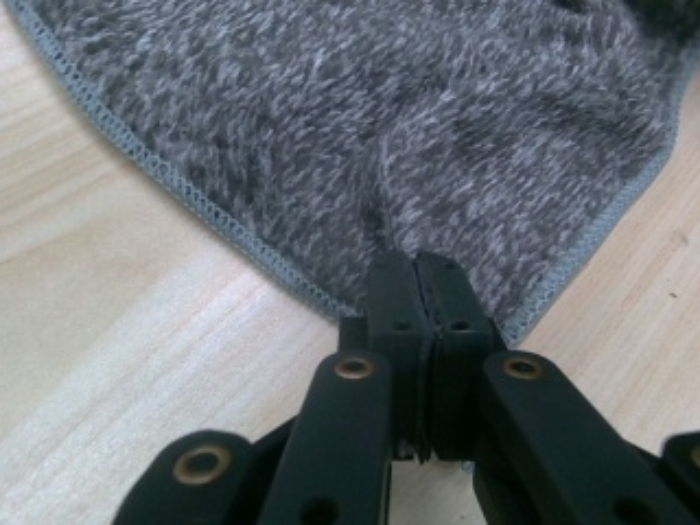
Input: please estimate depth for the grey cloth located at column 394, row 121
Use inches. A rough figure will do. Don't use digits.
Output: Five inches.
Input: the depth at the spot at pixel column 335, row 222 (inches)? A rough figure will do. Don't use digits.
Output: Four inches.
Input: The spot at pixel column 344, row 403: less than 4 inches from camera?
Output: Yes.
